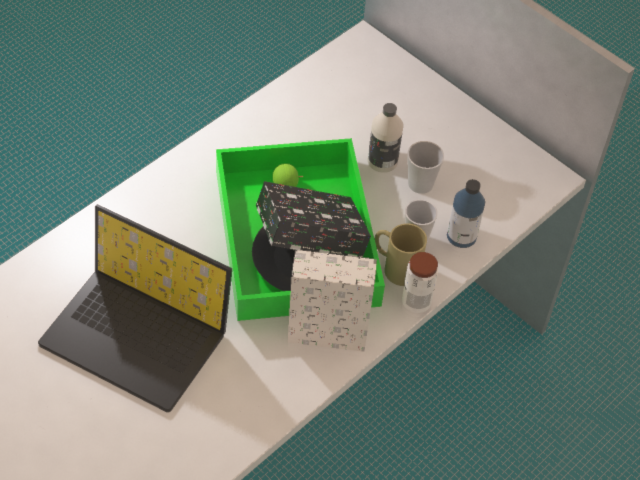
> Does the jar located at (420, 282) fit in 0.03 metres of space side to side?
no
> Is the cup located at (423, 165) small enough across to fit a 0.03 metres opening?
no
